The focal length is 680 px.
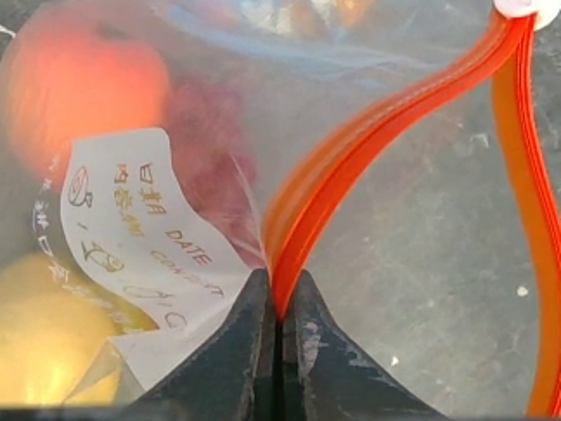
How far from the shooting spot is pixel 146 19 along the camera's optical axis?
0.348 meters

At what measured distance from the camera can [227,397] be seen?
8.2 cm

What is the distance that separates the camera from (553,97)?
0.438 metres

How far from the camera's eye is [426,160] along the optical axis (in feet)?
1.337

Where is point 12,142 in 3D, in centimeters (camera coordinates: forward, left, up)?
(33.4, 13.2, 3.3)

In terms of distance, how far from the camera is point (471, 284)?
1.356 feet

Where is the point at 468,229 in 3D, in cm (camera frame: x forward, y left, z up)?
(41.4, -11.5, -1.2)

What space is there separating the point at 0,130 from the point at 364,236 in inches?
8.02

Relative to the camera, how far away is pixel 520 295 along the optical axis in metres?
0.424

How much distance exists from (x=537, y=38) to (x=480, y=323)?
7.42 inches

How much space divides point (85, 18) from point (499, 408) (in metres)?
0.329

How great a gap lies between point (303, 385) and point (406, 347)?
0.325 meters

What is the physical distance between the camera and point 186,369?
0.092 metres

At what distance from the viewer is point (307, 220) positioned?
0.132 meters

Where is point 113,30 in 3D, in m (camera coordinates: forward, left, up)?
(0.342, 0.085, 0.091)

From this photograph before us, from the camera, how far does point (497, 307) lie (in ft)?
1.372

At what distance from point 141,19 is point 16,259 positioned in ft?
0.443

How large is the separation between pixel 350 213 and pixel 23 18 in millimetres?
204
